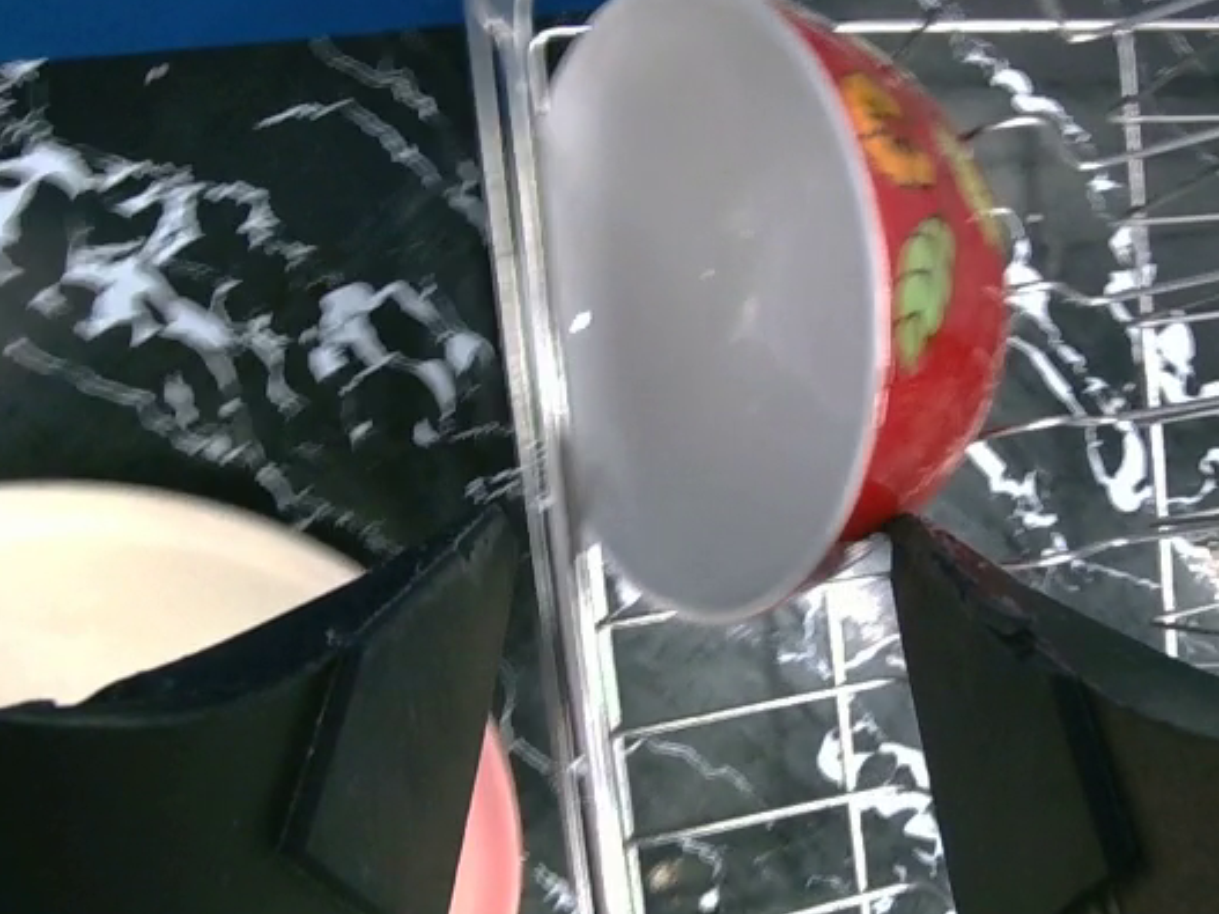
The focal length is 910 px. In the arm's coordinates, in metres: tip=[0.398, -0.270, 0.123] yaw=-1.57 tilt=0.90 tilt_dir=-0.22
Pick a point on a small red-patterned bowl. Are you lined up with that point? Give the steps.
Small red-patterned bowl: pixel (773, 244)
Going straight down, the gripper lands at: (706, 537)
Gap right in the picture ≈ 0.004 m
Gap up in the picture ≈ 0.045 m
Picture right, in the arm's axes = (cos(yaw), sin(yaw)) = (cos(-1.57), sin(-1.57)) = (0.001, -1.000)
Picture up, in the arm's axes = (-sin(yaw), cos(yaw)) = (1.000, 0.001)
Move = gap right × picture right + gap up × picture up = 0.004 × (0.001, -1.000) + 0.045 × (1.000, 0.001) = (0.045, -0.004) m
Goal = tip + move = (0.398, -0.270) + (0.045, -0.004) = (0.443, -0.274) m
Length of the move = √(0.045² + (-0.004)²) = 0.045 m
Lined up (within 0.02 m)? 0.045 ≥ 0.02, so no
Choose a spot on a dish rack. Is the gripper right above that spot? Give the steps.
Dish rack: pixel (1109, 8)
Going straight down, the gripper lands at: (706, 537)
Gap right in the picture ≈ 0.159 m
Gap up in the picture ≈ 0.155 m
Picture right, in the arm's axes = (cos(yaw), sin(yaw)) = (cos(-1.57), sin(-1.57)) = (0.001, -1.000)
Picture up, in the arm's axes = (-sin(yaw), cos(yaw)) = (1.000, 0.001)
Move = gap right × picture right + gap up × picture up = 0.159 × (0.001, -1.000) + 0.155 × (1.000, 0.001) = (0.155, -0.159) m
Goal = tip + move = (0.398, -0.270) + (0.155, -0.159) = (0.553, -0.429) m
Length of the move = √(0.155² + (-0.159)²) = 0.222 m
Lined up (within 0.02 m)? 0.222 ≥ 0.02, so no
